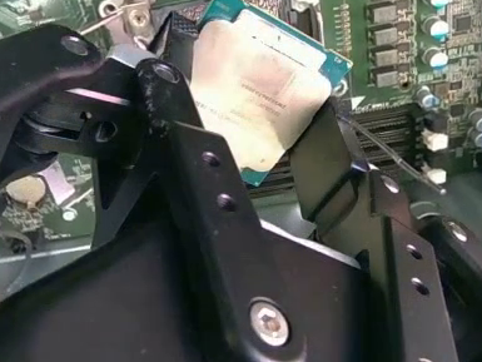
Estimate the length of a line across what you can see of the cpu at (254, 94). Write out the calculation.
Actual size ≈ 4.1 cm
Endpoints: (195, 57), (306, 127)
Size in the image = √((306 - 195)² + (127 - 57)²) = 131 px
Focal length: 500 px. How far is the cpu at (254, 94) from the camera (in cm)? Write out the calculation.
Distance = focal length × actual size / size in the image = 500 × 4.1 / 131 = 15.6 cm
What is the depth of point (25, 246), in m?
0.265
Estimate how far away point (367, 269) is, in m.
0.095
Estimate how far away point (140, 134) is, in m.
0.109
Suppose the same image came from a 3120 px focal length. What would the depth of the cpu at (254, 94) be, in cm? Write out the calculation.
Distance = focal length × actual size / size in the image = 3120 × 4.1 / 131 = 97.6 cm
